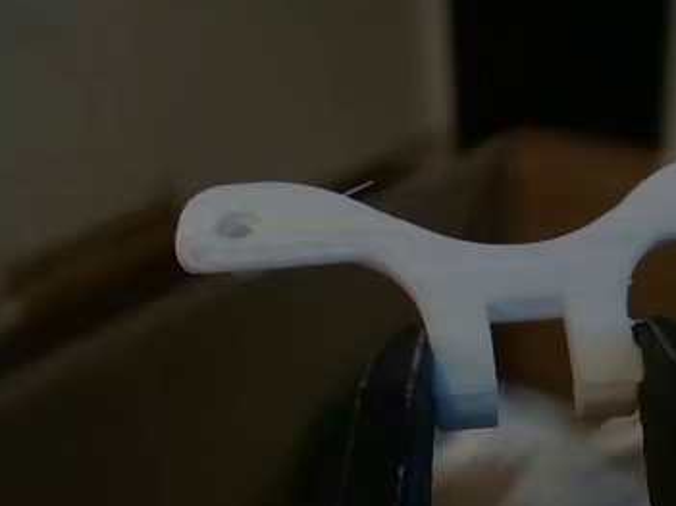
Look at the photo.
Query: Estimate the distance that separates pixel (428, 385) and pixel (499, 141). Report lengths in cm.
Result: 35.7 centimetres.
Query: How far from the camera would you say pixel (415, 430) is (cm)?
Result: 8.5 centimetres.
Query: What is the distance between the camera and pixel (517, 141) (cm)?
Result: 42.8 centimetres.
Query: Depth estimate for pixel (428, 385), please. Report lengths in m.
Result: 0.100 metres.
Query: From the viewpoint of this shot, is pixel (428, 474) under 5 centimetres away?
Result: No.
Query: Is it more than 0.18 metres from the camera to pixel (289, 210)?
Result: No.
